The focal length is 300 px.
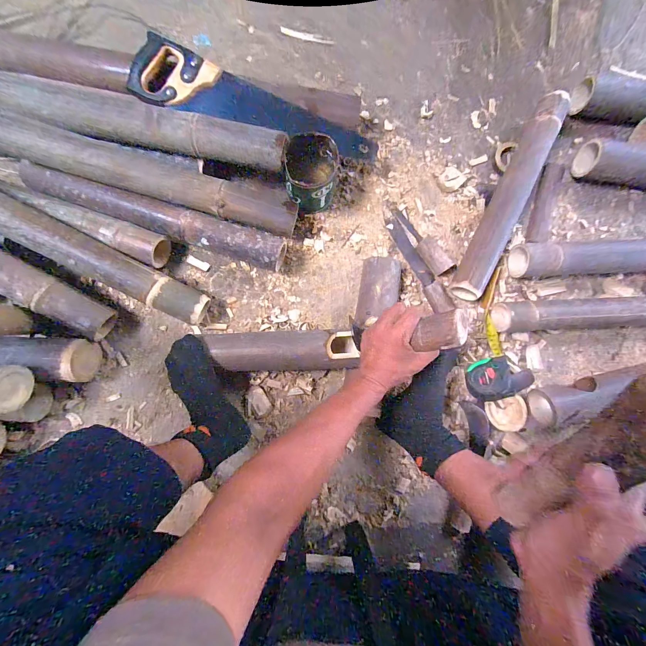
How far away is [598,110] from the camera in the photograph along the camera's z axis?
0.630 m

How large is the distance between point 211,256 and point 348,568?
64.9cm

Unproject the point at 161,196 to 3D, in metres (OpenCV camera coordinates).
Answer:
(-0.305, -0.238, 0.557)

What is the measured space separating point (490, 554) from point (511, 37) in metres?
1.098

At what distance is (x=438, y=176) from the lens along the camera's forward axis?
644mm

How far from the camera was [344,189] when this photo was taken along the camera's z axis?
63.1 centimetres

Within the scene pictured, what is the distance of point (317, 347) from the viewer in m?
0.612

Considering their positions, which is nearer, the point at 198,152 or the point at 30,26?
the point at 198,152

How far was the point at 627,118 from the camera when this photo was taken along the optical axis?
2.084ft

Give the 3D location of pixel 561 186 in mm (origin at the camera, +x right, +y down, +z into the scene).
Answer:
(532, -305, 661)

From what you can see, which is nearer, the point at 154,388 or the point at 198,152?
the point at 198,152

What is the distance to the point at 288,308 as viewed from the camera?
60.7cm

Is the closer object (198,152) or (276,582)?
(276,582)

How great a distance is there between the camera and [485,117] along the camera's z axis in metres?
0.665

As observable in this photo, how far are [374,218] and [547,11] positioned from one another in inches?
25.02

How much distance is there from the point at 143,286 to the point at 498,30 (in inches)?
37.52

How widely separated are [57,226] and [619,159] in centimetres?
111.2

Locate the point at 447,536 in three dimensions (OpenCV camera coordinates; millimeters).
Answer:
(242, 417, 576)

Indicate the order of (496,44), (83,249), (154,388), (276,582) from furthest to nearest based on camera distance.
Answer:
(496,44)
(154,388)
(83,249)
(276,582)

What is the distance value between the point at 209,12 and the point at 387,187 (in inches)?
20.92

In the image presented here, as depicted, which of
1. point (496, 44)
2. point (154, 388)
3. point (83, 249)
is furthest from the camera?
point (496, 44)

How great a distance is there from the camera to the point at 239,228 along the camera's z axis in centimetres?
55.1

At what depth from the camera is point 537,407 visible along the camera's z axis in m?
0.620
